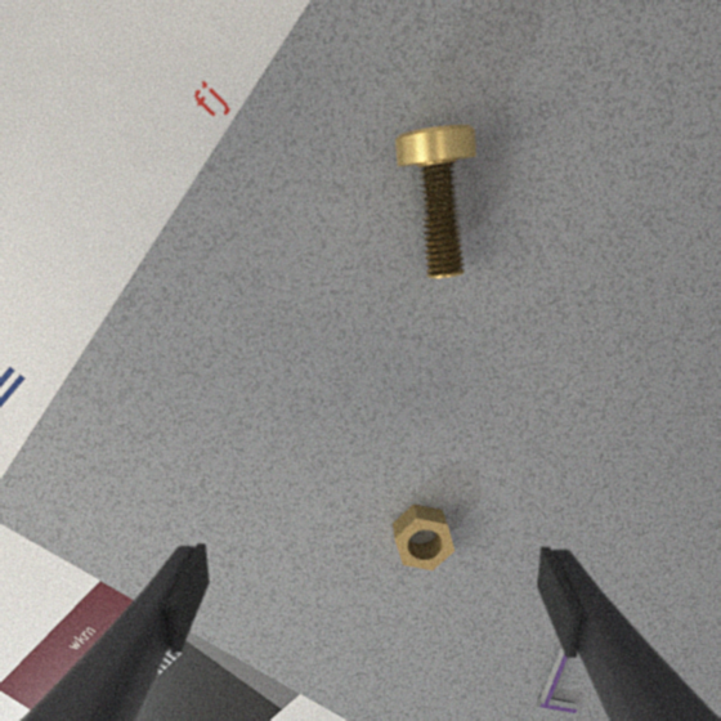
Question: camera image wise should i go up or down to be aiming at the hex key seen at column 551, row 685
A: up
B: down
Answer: B

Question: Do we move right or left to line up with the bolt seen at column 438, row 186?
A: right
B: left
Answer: A

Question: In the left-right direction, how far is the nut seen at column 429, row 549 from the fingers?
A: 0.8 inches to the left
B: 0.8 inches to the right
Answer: B

